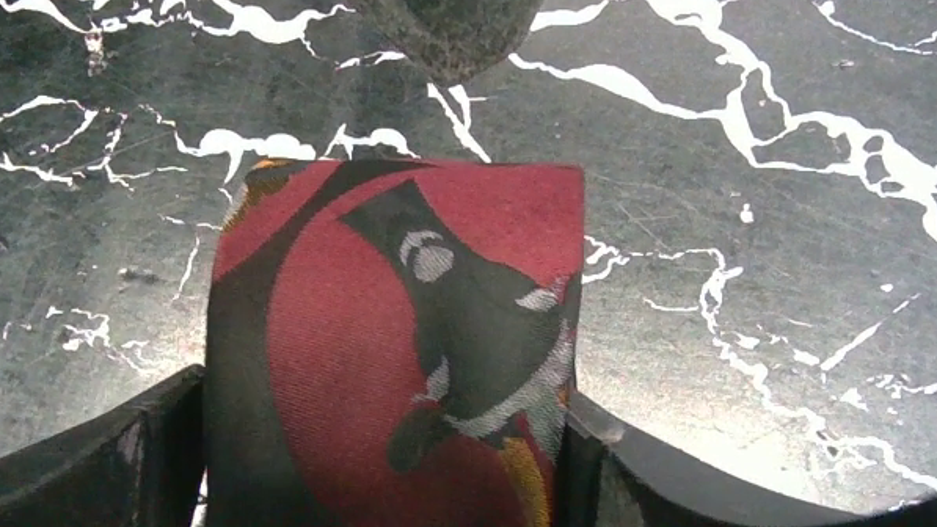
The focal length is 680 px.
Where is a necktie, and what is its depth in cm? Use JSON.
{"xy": [393, 309], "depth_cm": 10.8}
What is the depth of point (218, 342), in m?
0.11
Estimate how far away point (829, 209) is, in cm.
17.2
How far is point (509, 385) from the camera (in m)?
0.11
